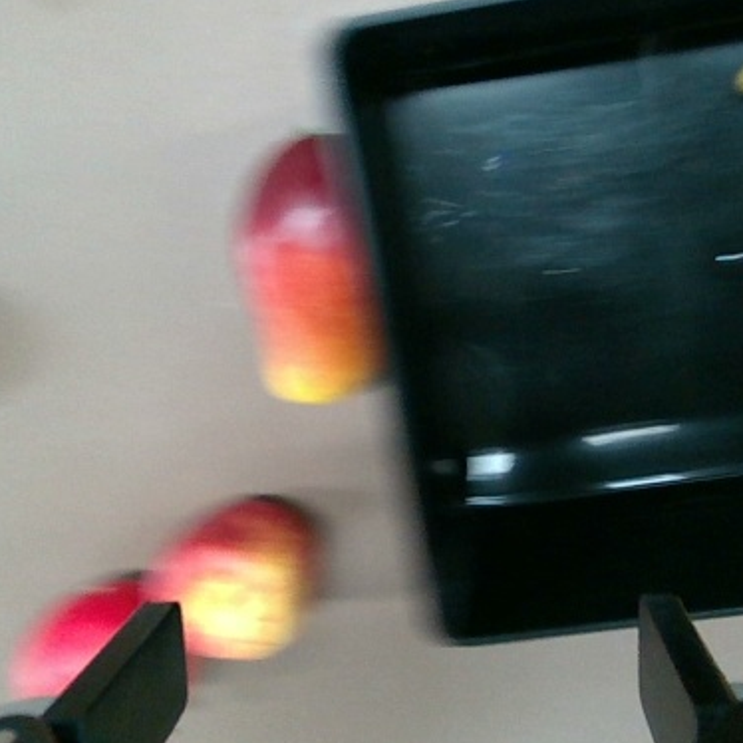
Is the apple located at (237, 577) left or right of the gripper, and by how much? Measure in cm. Round it. Don't use digits.
Nine centimetres to the left.

Is the red round fruit located at (80, 632) located on the left relative to the gripper in this image? Write 1 for yes and 0 for no.
1

Along the approach direction, how far is the red round fruit located at (80, 632) past the fingertips? Measure in cm. Round it. Don't use digits.
Nineteen centimetres.

Along the gripper's forward direction, how far do the fingertips have left to the apple located at (237, 577)? Measure in cm. Round it. Don't use digits.
Eighteen centimetres.

